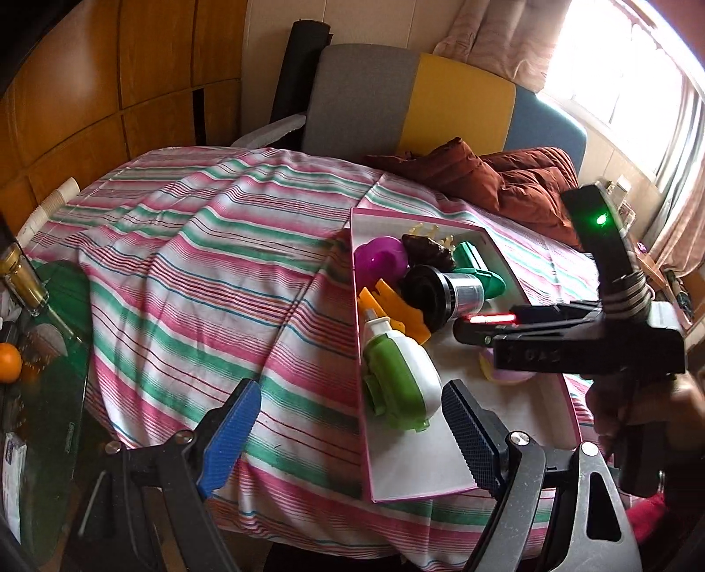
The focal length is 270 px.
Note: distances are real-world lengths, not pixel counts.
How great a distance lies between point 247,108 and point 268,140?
72.6 cm

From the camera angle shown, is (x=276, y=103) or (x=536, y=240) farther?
(x=276, y=103)

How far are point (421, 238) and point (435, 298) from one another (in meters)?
0.061

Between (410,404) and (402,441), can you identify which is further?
(402,441)

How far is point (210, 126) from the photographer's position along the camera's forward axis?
904 millimetres

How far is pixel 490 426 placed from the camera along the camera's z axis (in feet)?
0.257

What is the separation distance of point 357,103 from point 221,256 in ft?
2.892

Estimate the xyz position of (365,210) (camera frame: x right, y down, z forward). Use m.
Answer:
(0.018, -0.119, 0.314)

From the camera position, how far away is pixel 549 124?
2.095 feet

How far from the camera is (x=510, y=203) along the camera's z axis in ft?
1.387

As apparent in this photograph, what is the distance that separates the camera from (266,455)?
15.6cm

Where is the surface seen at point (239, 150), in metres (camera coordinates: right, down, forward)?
(-0.253, -0.359, 0.506)

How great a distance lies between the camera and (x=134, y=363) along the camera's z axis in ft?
0.585

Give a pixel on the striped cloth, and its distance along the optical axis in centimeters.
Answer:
[198,264], 26.9 centimeters

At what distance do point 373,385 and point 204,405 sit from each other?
0.126 m

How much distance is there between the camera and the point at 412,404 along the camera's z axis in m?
0.146

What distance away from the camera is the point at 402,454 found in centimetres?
16.8
